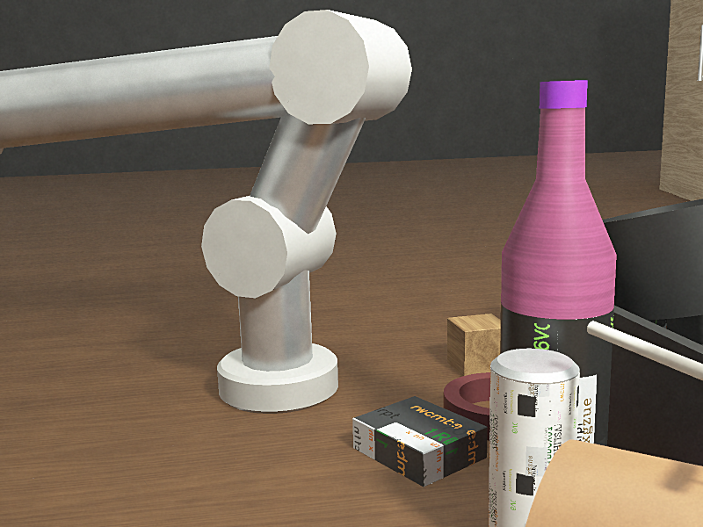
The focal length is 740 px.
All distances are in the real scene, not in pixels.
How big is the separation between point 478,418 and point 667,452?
15.8 cm

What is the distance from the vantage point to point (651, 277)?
66.8 centimetres

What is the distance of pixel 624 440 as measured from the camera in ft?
1.953

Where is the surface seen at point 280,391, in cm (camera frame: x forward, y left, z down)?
(70.4, 6.7, 12.2)

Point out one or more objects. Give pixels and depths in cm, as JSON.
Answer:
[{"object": "box", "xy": [420, 439], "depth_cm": 58.5}, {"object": "cube", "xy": [473, 342], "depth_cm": 77.9}]

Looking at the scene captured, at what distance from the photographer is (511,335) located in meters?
0.504

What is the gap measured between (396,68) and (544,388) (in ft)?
1.124

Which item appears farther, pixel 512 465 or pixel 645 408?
pixel 645 408

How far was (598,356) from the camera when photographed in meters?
0.491

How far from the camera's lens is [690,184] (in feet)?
6.536

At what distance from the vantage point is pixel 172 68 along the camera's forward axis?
0.652m

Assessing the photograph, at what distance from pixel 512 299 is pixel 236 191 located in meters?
2.122

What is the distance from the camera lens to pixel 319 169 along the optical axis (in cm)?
67.0

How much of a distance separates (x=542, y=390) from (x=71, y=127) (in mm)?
490

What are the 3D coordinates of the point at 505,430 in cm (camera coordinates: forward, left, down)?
(44.4, -9.3, 10.1)

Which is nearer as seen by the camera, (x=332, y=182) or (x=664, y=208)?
(x=332, y=182)

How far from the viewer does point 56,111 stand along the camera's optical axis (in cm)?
67.2

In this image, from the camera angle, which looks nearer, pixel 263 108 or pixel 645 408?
pixel 645 408
